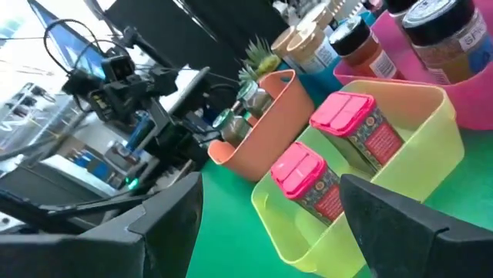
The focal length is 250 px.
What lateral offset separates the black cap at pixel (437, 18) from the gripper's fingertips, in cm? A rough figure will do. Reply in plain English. The left/right displacement of the black cap at pixel (437, 18) relative to the tool tip is 13 cm right.
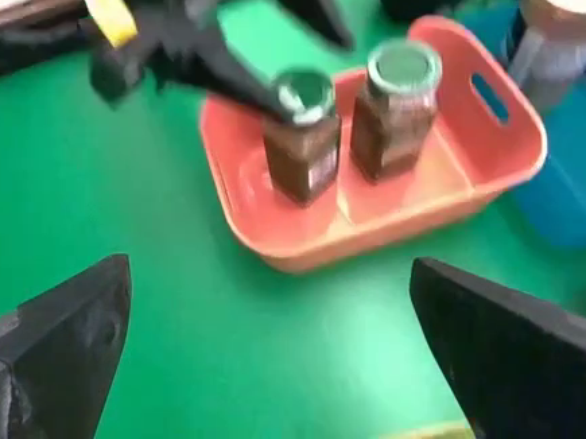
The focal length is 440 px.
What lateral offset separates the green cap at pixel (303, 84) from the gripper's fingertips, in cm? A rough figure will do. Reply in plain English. The left/right displacement of the green cap at pixel (303, 84) relative to the tool tip is 3 cm right.
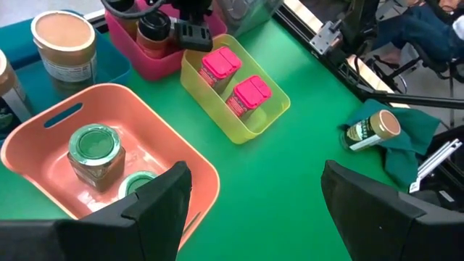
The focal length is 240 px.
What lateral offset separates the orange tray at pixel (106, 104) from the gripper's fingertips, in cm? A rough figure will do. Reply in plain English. The left/right displacement of the orange tray at pixel (106, 104) relative to the tool tip is 18 cm left.
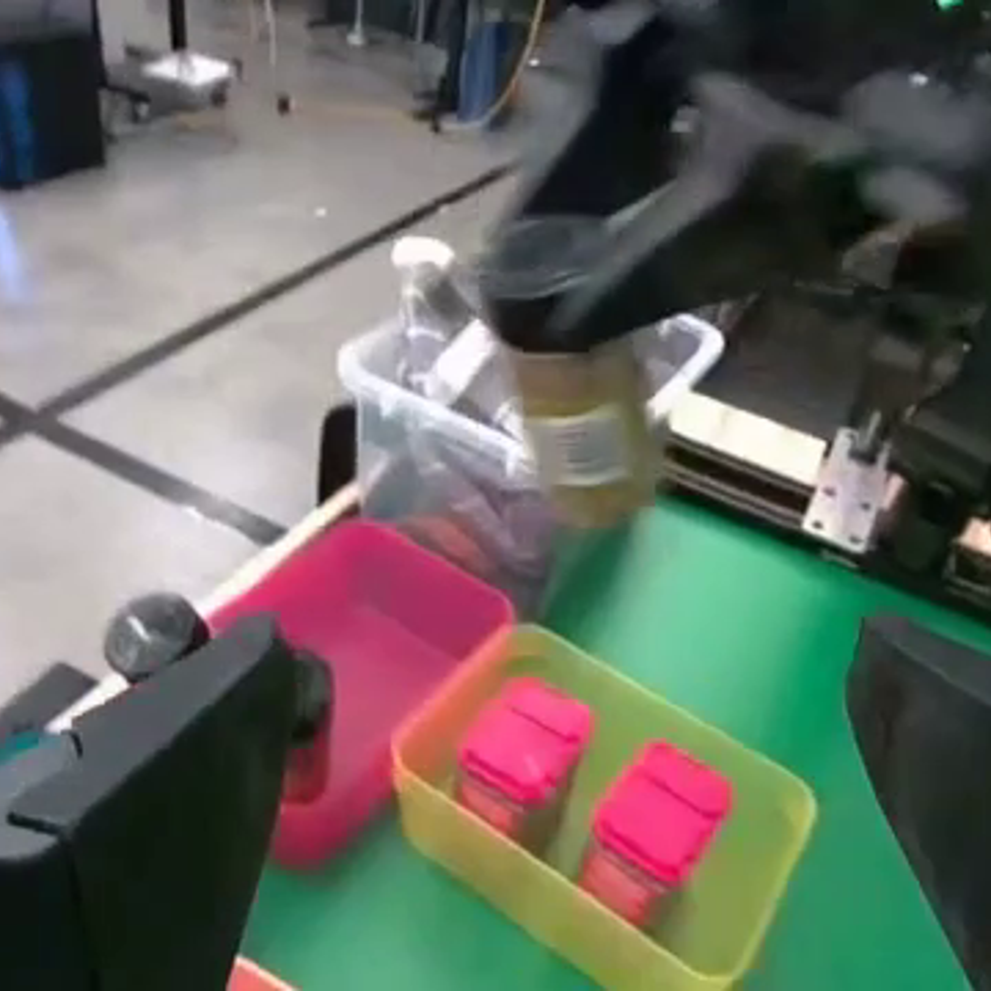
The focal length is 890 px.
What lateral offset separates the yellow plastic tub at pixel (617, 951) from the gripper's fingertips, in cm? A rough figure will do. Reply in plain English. The left/right displacement of the yellow plastic tub at pixel (617, 951) relative to the tool tip is 5 cm right.
